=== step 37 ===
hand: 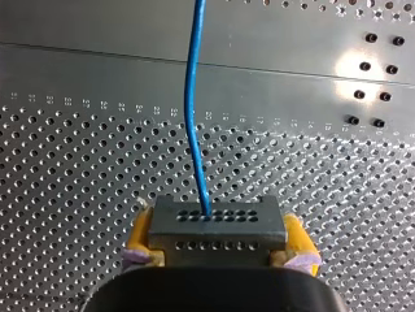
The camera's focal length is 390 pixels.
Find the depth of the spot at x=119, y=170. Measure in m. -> 0.469 m.
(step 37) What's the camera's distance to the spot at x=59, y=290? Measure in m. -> 0.516 m.
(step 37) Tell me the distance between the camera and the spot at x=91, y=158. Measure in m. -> 0.465 m.
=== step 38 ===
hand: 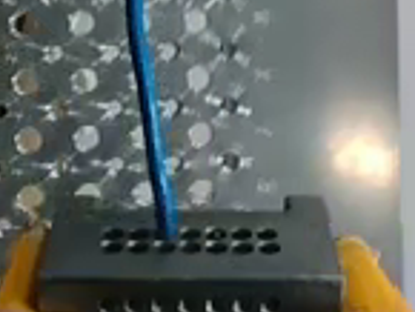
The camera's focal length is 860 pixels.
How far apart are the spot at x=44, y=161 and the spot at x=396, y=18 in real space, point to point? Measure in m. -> 0.134 m.
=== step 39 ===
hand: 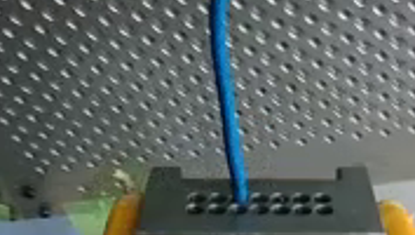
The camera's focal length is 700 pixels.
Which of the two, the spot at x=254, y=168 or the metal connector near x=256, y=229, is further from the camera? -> The spot at x=254, y=168.
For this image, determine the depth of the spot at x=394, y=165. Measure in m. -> 0.518 m.
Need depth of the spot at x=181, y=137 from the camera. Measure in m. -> 0.503 m.
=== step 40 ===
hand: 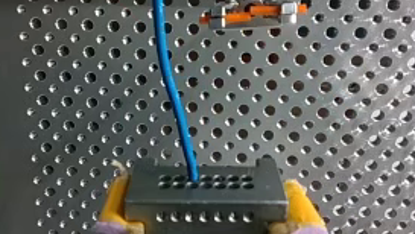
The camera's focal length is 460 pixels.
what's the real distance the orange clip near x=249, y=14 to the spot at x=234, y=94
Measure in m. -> 0.173 m.
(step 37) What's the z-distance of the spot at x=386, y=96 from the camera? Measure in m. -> 0.441 m.
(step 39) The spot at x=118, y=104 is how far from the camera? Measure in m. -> 0.478 m.
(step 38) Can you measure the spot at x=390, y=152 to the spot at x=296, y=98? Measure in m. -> 0.039 m.
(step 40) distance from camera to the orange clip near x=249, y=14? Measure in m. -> 0.179 m.
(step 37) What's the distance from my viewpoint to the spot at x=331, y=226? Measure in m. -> 0.488 m.
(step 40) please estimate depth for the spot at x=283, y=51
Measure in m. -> 0.336 m.
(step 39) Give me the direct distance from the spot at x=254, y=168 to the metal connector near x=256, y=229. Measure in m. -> 0.405 m.
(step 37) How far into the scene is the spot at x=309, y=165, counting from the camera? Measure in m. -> 0.465 m.
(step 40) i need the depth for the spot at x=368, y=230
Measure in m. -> 0.368 m.
